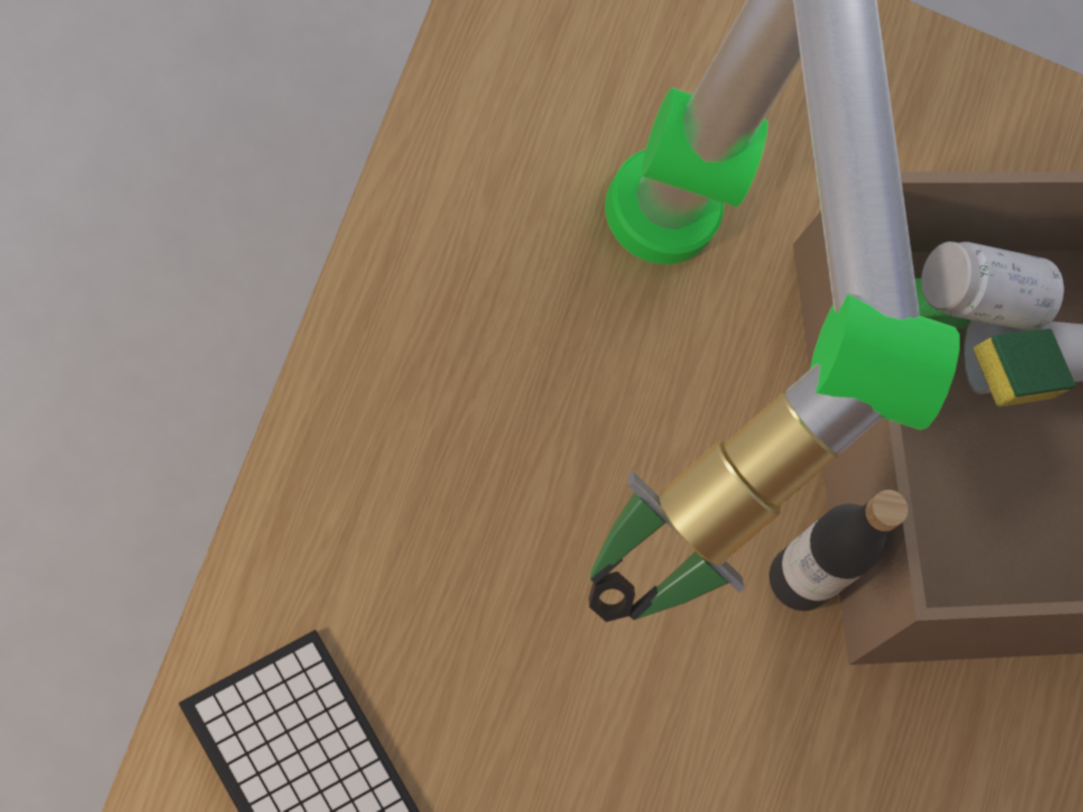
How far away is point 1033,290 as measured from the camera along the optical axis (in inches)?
89.14

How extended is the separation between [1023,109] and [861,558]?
58.3 centimetres

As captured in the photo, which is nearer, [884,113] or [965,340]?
[884,113]

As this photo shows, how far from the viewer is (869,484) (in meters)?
2.20

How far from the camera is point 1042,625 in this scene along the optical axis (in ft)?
7.13

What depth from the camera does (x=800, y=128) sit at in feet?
7.93

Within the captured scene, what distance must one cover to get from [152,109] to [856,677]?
1.16 m

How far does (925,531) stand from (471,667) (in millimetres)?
441

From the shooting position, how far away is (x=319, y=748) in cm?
211.5

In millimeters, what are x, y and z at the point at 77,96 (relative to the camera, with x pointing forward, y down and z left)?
(2936, -355, 534)

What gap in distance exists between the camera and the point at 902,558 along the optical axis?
2.13m

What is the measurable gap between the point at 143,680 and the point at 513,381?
2.282 ft

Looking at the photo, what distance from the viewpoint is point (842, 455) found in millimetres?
2262

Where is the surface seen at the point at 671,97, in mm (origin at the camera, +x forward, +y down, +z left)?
(2195, -265, -111)

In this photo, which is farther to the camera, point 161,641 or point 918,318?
point 161,641

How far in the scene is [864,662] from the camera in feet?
7.40

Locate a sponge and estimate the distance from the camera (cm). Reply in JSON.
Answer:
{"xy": [1023, 366], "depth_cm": 224.5}

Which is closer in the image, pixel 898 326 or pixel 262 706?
pixel 898 326

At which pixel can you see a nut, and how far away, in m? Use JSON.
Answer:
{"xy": [615, 609], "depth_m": 1.974}
